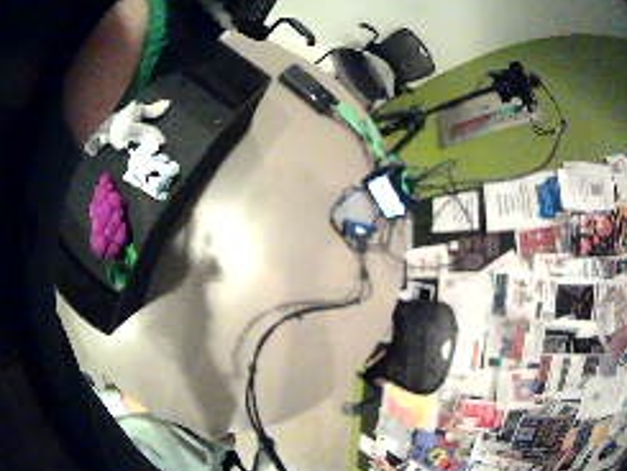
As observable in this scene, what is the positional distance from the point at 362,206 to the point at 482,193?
76.1cm

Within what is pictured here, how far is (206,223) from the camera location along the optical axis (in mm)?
306

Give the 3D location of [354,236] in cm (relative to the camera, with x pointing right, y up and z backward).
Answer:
(9.8, -0.3, -46.1)

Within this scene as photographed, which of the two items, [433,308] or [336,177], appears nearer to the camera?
[336,177]

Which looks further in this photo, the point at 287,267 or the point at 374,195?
the point at 374,195

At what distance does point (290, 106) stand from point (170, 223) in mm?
361

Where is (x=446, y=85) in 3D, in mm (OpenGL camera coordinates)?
(1010, 1180, -1021)

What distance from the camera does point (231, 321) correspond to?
31.5 centimetres

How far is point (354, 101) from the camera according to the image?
0.51 m

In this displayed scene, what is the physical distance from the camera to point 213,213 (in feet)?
1.03

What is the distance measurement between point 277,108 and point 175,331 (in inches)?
19.03

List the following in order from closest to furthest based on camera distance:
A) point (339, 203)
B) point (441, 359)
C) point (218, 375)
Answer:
1. point (218, 375)
2. point (339, 203)
3. point (441, 359)

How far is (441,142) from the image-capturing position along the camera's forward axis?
100.2 centimetres

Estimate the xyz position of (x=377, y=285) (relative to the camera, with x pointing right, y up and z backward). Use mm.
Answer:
(175, -140, -511)

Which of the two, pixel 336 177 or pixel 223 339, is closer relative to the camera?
pixel 223 339

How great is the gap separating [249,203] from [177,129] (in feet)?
0.63

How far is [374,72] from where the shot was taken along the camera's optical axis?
1023 millimetres

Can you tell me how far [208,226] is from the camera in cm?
30.8

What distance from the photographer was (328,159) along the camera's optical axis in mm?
450

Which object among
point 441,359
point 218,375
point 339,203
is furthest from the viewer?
point 441,359

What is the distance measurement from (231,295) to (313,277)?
170mm

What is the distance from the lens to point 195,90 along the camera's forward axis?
285mm

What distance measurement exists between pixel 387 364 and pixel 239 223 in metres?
0.93
